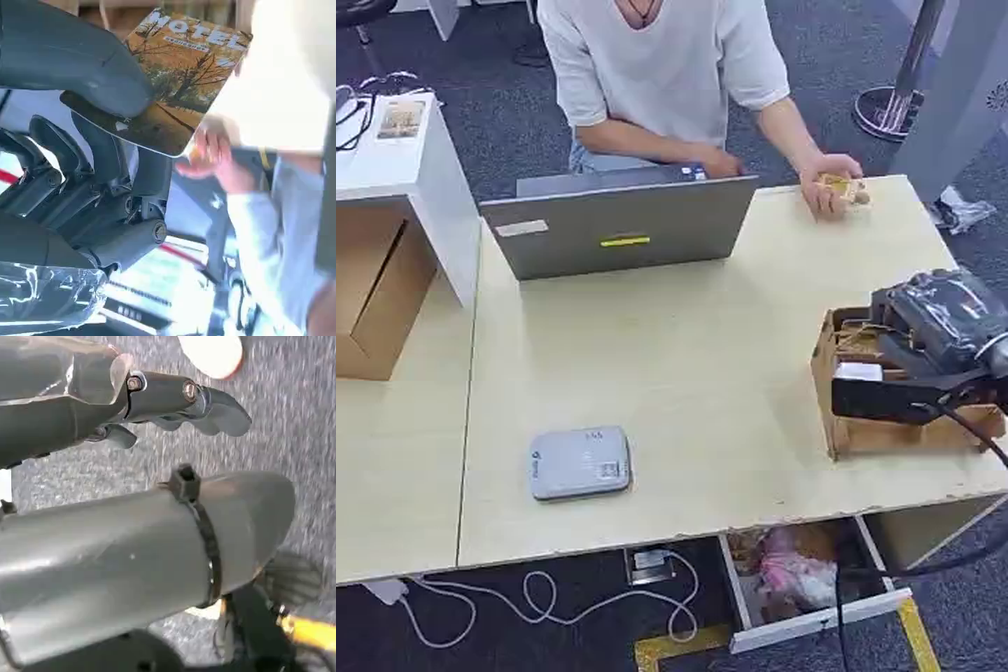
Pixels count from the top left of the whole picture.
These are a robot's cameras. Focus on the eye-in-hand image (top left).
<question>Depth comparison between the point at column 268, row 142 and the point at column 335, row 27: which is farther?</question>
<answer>the point at column 268, row 142</answer>
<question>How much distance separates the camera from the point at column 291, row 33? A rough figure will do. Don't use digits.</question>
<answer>three hundred fifty-one millimetres</answer>
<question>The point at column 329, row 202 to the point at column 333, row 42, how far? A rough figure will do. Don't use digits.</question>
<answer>one hundred seventy-eight millimetres</answer>
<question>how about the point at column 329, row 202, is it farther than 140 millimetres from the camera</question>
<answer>yes</answer>
